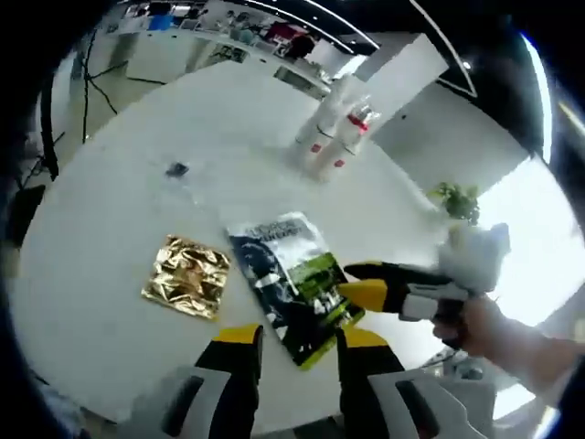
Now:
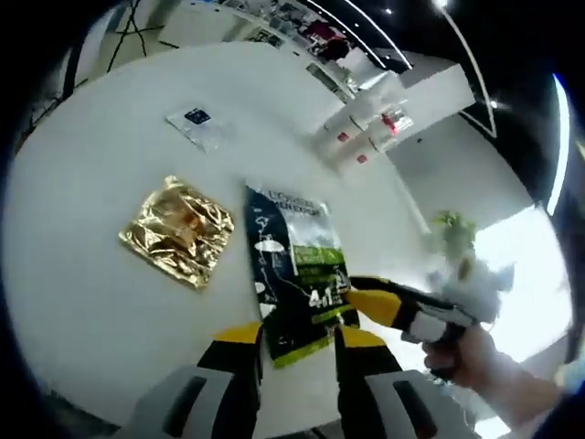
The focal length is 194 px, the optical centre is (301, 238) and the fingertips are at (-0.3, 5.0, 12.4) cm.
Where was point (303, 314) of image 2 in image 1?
[312, 323]
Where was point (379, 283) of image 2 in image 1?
[373, 268]
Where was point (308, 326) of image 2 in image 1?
[319, 330]
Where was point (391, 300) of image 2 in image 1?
[378, 287]
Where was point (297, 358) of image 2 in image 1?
[317, 358]
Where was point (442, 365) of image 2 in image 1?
[448, 337]
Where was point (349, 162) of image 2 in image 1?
[328, 169]
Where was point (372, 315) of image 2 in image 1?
[365, 305]
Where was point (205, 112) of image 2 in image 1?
[183, 165]
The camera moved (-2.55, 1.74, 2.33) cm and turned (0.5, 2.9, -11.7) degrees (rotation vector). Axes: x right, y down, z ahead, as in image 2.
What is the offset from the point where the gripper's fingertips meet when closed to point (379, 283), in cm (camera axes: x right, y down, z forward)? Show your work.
Match in image 1: (373, 268)
Lens distortion: too large to triangulate
Estimated depth: about 20.0 cm
Right of the camera: about 8.7 cm
Down from the camera: about 5.1 cm
From the fingertips = (right, down, depth) - fingertips = (8.7, 5.1, 20.0) - (-0.3, 5.0, 12.4) = (9.0, 0.1, 7.6) cm
Would closing now pinch that exact spot? no
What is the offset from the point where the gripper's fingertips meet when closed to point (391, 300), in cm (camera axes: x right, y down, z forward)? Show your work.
Match in image 1: (378, 287)
Lens distortion: too large to triangulate
Estimated depth: about 14.8 cm
Right of the camera: about 7.7 cm
Down from the camera: about 5.3 cm
From the fingertips = (right, down, depth) - fingertips = (7.7, 5.3, 14.8) - (-0.3, 5.0, 12.4) = (8.0, 0.3, 2.4) cm
Would closing now pinch that exact spot? no
